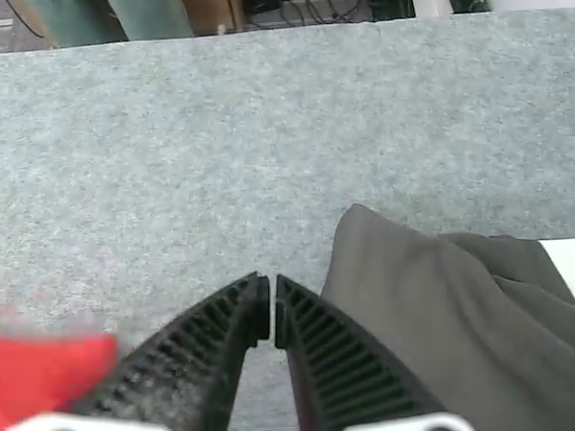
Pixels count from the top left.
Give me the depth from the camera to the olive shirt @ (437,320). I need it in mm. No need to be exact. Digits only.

273

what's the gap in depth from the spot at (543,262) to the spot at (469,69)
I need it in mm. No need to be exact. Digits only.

55

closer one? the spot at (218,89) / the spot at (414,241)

spot at (414,241)

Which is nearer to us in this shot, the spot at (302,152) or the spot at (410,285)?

spot at (410,285)

